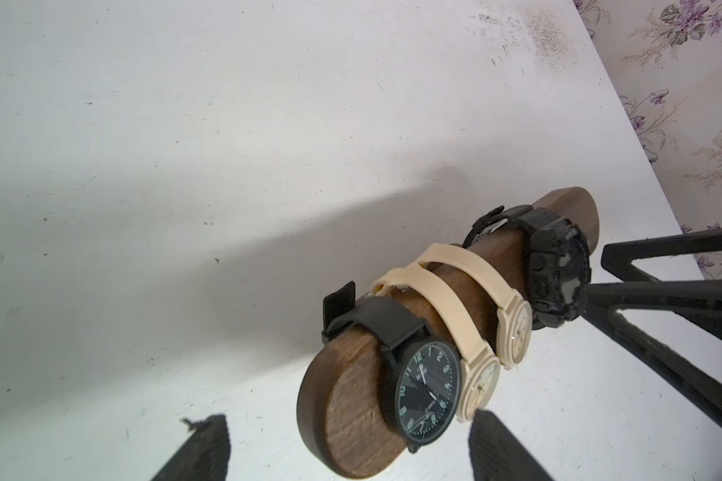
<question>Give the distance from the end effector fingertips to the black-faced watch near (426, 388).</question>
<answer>62 millimeters</answer>
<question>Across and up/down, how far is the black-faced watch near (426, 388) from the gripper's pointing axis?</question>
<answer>right 30 millimeters; down 34 millimeters</answer>
